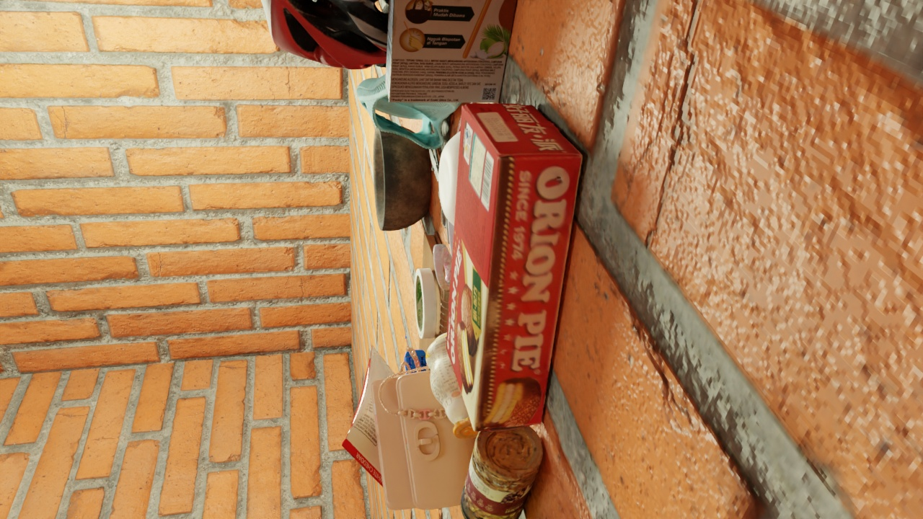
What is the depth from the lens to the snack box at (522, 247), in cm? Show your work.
Opposite edges: (522, 104), (503, 428)
Actual span across the view ~ 25.4 cm
Span in the image = sqrt((522 - 503)**2 + (428 - 104)**2) = 325 px
Focal length ~ 660 px
Depth = focal length * actual span / span in the image = 660 * 25.4 / 325 = 51.6 cm
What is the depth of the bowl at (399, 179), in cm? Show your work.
Opposite edges: (396, 134), (396, 230)
Actual span across the view ~ 14.7 cm
Span in the image = 230 - 134 = 96 px
Depth = focal length * actual span / span in the image = 660 * 14.7 / 96 = 101.1 cm
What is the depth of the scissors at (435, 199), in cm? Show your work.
Opposite edges: (429, 150), (444, 243)
Actual span across the view ~ 12.3 cm
Span in the image = sqrt((444 - 429)**2 + (243 - 150)**2) = 94 px
Depth = focal length * actual span / span in the image = 660 * 12.3 / 94 = 86.4 cm
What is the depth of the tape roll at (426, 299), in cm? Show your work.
Opposite edges: (425, 267), (428, 338)
Actual span across the view ~ 9.4 cm
Span in the image = sqrt((428 - 425)**2 + (338 - 267)**2) = 71 px
Depth = focal length * actual span / span in the image = 660 * 9.4 / 71 = 87.4 cm
